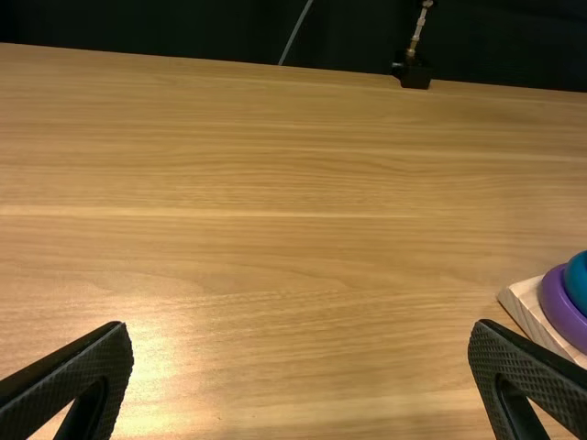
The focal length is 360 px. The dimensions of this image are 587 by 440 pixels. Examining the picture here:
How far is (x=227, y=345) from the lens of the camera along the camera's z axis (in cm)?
22.1

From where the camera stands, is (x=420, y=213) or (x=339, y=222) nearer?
(x=339, y=222)

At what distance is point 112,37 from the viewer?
53.2cm

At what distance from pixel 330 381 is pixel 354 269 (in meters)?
0.091

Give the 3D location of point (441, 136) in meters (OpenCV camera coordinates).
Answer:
(0.188, -0.107, 0.463)

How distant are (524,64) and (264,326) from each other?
791mm

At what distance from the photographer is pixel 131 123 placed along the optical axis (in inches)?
15.47

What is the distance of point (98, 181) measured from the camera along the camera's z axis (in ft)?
1.038

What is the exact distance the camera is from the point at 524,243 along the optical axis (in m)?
0.327

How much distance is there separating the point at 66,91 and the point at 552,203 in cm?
57.0

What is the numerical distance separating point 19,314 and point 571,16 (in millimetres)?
938

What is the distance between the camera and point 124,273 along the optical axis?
24.9cm

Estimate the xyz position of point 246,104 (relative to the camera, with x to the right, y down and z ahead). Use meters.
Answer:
(-0.065, -0.145, 0.458)

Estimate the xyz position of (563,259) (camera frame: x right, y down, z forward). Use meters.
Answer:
(0.238, 0.037, 0.317)

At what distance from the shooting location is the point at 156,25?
1.753 feet

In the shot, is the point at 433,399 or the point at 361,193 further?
the point at 361,193

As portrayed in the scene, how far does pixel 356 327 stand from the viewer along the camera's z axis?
0.241 meters

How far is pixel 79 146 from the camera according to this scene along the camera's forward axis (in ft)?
1.152

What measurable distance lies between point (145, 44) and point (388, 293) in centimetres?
52.6

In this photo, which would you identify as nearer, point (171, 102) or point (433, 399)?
point (433, 399)

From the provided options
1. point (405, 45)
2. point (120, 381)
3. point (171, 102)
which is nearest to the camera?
point (120, 381)

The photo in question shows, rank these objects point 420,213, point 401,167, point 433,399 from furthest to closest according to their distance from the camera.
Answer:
point 401,167 > point 420,213 > point 433,399

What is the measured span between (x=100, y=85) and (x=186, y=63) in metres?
0.134
